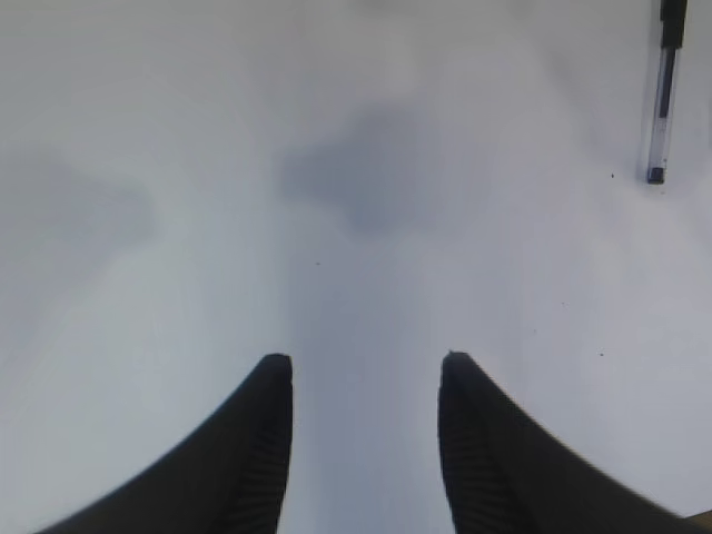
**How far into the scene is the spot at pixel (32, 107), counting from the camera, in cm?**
That's 25.0cm.

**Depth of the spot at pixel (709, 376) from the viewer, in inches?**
13.2in, roughly.

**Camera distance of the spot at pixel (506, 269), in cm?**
Approximately 30.3cm.

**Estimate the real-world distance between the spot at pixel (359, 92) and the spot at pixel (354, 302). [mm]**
roughly 109mm

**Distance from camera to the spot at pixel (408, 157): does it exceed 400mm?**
no

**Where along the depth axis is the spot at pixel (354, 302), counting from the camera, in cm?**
It's roughly 28.2cm from the lens.

